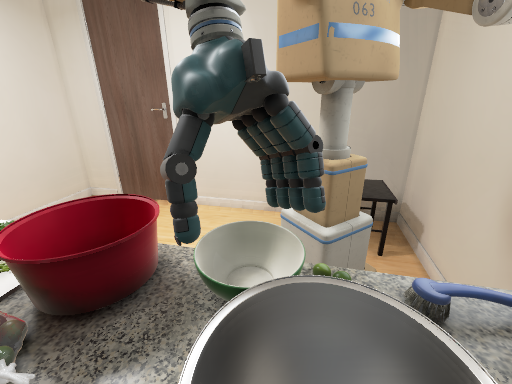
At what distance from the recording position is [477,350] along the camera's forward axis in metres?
0.274

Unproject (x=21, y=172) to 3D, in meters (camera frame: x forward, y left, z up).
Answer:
(2.362, 2.221, 0.185)

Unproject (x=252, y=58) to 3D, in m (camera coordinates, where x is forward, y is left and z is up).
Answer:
(0.219, 0.003, 0.117)

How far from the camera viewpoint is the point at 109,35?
2.391 m

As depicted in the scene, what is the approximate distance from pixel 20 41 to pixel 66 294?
3.137 meters

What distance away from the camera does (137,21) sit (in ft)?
7.498

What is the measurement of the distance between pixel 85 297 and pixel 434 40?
98.22 inches

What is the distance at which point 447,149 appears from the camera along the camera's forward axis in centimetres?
157.0

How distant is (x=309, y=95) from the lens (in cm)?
216.3

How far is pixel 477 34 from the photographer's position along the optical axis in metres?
1.351

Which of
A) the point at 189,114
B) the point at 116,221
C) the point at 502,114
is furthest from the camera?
the point at 502,114

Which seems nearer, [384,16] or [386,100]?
[384,16]

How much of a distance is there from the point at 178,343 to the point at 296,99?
220.0 cm

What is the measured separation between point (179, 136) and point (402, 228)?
2406mm

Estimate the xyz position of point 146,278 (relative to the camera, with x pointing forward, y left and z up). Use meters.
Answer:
(0.373, 0.164, -0.129)

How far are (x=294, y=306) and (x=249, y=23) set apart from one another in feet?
7.807

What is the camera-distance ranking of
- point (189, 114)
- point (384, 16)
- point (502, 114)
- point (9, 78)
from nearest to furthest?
point (189, 114) → point (384, 16) → point (502, 114) → point (9, 78)

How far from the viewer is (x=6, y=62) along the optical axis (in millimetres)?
2188

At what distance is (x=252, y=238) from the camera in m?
0.408

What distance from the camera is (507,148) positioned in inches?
42.46

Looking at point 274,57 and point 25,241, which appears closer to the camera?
point 25,241

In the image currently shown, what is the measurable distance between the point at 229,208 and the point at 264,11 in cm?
181.2

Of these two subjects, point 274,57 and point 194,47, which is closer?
point 194,47
